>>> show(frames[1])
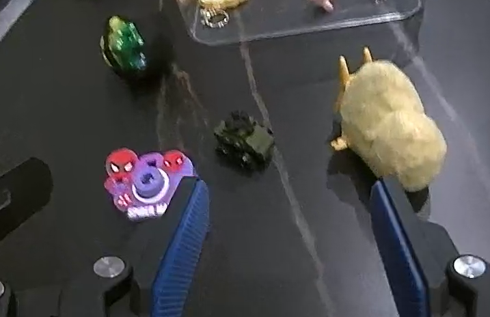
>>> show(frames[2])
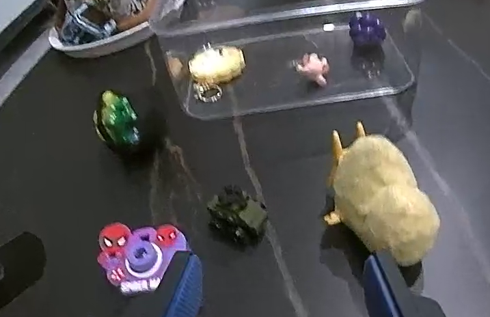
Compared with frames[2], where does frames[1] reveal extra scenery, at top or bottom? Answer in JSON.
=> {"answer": "bottom"}
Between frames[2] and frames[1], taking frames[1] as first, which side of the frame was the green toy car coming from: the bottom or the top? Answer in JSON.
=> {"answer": "the top"}
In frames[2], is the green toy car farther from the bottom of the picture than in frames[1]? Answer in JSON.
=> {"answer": "no"}
